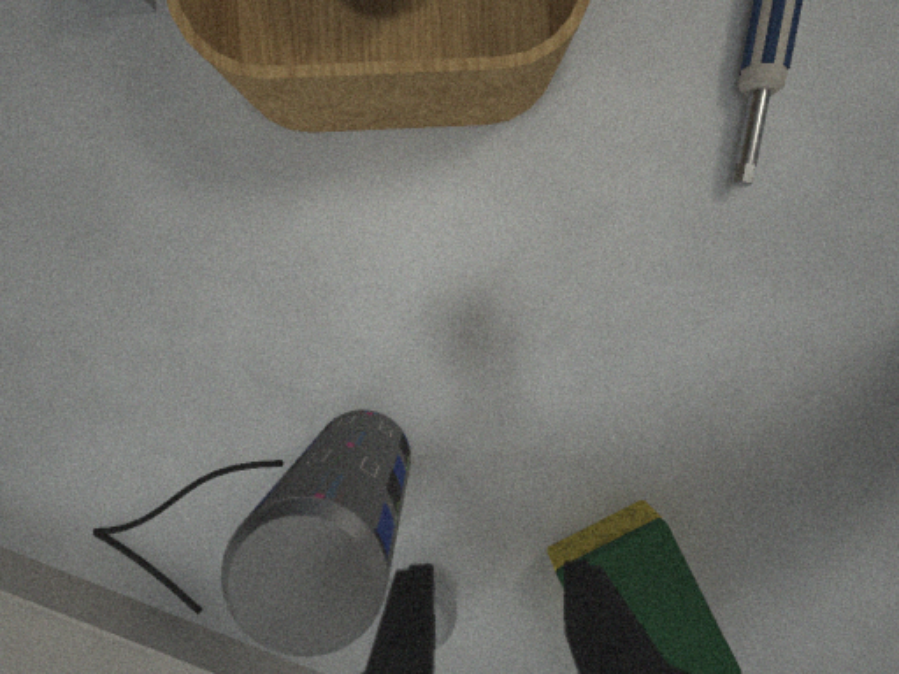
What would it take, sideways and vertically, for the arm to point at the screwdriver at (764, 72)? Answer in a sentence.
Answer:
Slide 5.7 inches right and 7.1 inches up.
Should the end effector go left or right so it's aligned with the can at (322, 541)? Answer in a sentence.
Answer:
I'd say left.
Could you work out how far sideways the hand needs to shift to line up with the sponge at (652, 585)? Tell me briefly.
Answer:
3.7 inches right to line up with the sponge at (652, 585).
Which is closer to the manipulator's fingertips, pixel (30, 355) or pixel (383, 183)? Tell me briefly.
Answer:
The nearer one: pixel (383, 183).
